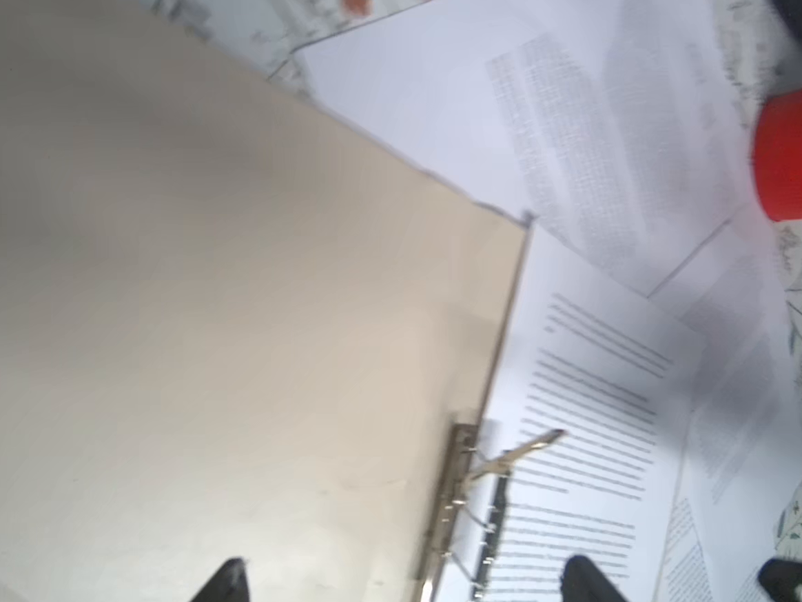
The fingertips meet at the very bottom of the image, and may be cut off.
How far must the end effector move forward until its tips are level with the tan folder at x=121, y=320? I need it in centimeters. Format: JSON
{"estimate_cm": 8.5}
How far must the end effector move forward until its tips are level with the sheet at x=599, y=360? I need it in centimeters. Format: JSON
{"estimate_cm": 19.6}
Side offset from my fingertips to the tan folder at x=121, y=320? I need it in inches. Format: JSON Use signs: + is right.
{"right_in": -3.8}
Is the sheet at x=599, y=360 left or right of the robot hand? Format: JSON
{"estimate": "right"}
